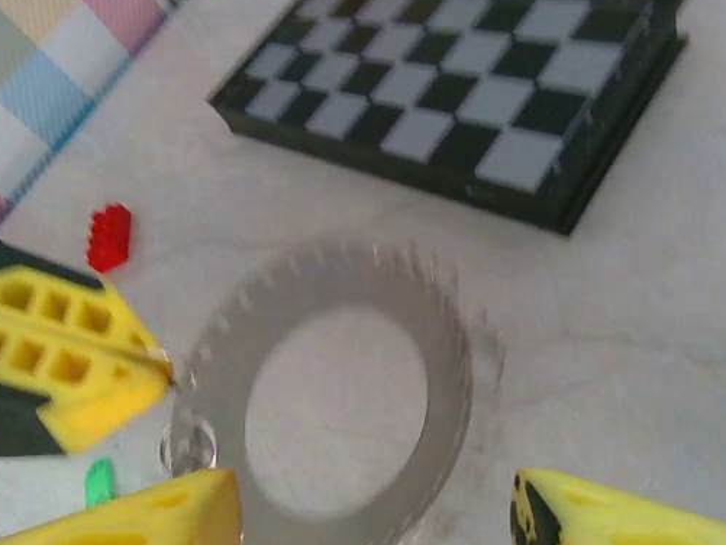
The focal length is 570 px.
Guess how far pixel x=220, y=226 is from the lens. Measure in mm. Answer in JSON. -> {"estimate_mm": 495}
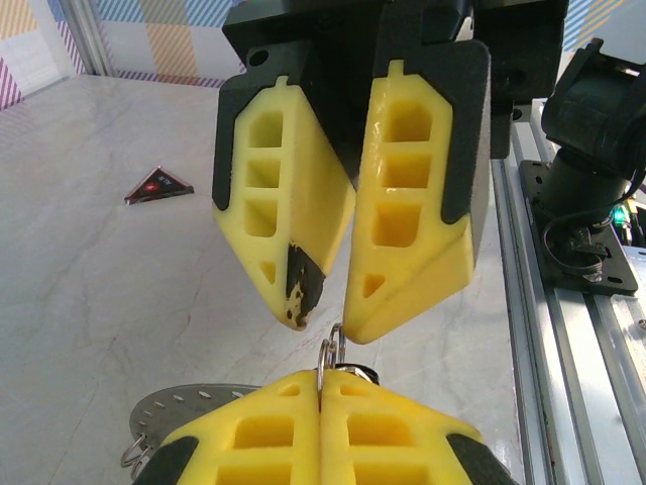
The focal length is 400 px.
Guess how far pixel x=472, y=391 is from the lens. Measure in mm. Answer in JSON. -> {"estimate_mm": 257}
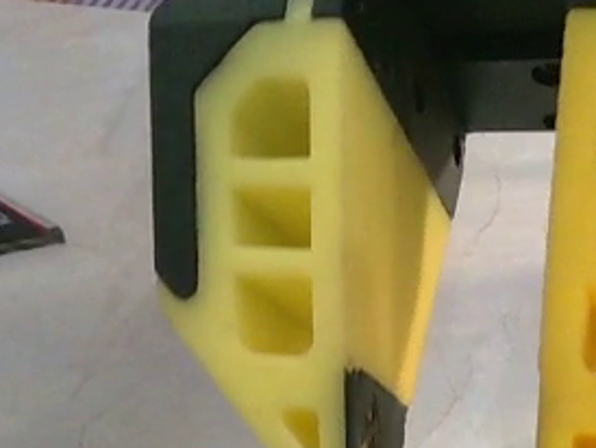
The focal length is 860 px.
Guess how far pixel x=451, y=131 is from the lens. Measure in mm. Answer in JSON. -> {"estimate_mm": 151}
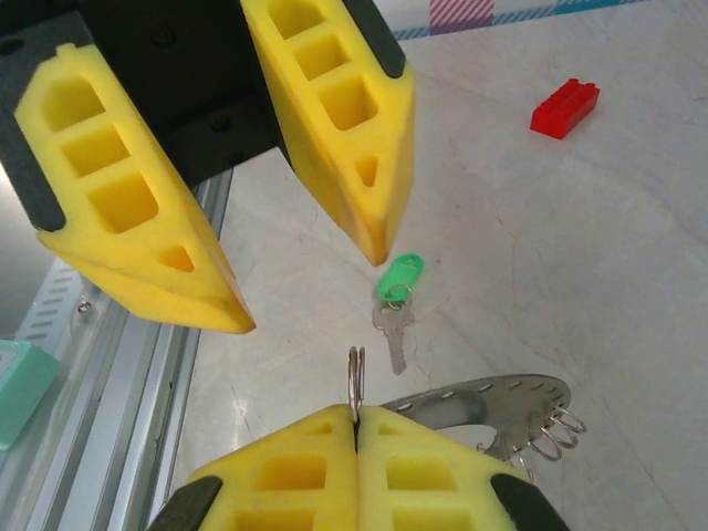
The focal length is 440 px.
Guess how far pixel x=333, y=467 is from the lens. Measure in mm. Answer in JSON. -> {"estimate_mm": 67}
